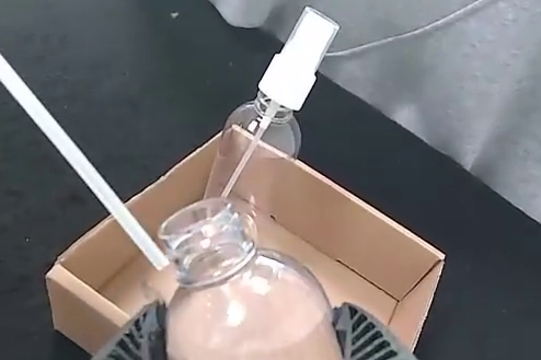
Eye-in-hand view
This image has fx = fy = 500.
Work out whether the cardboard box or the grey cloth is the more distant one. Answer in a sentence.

Depth comparison of the cardboard box and the grey cloth: the farther is the grey cloth.

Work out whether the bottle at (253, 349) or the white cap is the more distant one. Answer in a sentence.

Depth comparison of the bottle at (253, 349) and the white cap: the farther is the white cap.

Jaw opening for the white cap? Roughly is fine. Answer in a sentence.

The span of the white cap from edge to edge is 0.02 m.

